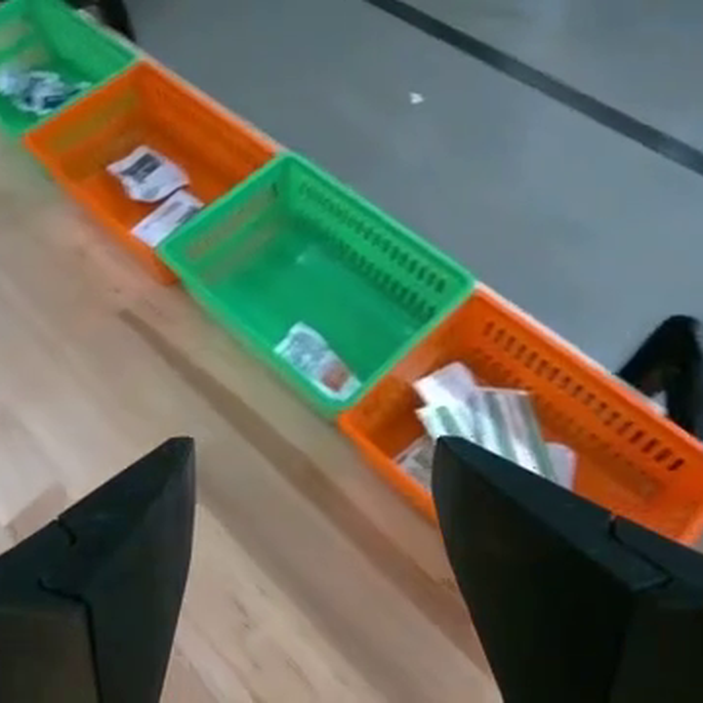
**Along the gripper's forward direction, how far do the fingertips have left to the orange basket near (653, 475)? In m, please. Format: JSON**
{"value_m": 0.181}

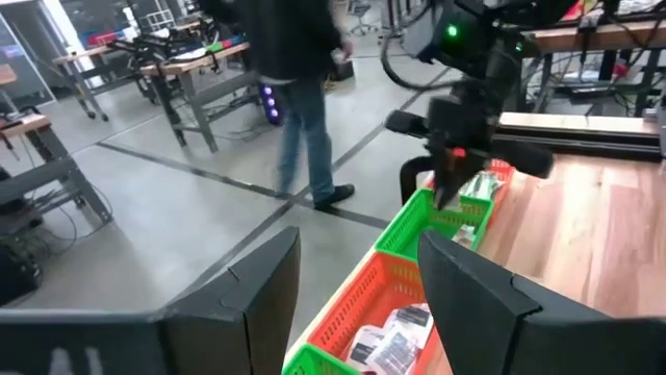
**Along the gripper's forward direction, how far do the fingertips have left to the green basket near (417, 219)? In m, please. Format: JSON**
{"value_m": 0.378}

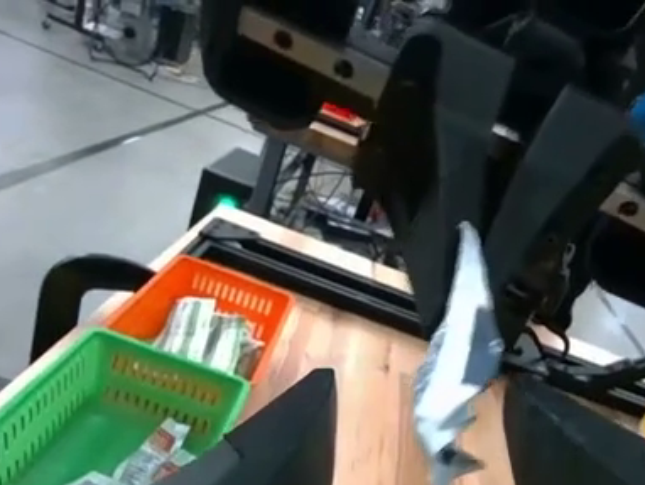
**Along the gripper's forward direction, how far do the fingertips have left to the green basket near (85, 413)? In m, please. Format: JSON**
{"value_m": 0.220}

